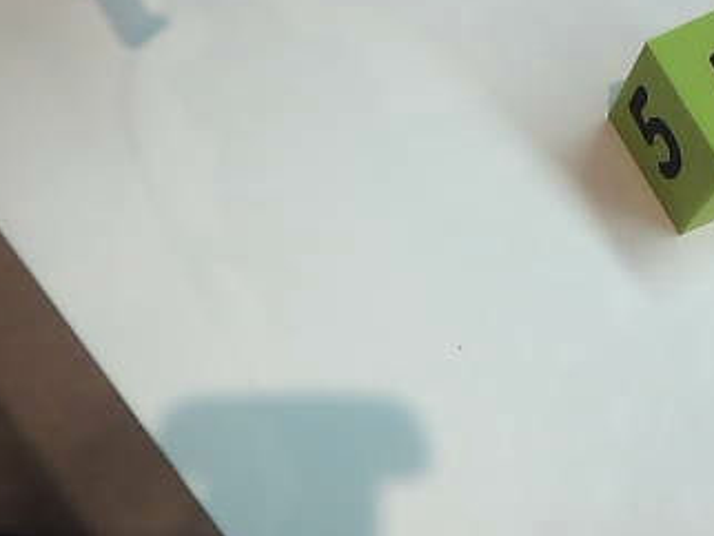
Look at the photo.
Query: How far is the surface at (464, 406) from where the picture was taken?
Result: Approx. 349 millimetres.
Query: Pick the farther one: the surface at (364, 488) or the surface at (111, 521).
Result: The surface at (111, 521).
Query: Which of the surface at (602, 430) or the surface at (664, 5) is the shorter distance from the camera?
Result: The surface at (602, 430).
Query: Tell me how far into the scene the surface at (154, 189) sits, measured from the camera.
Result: Approx. 374 millimetres.
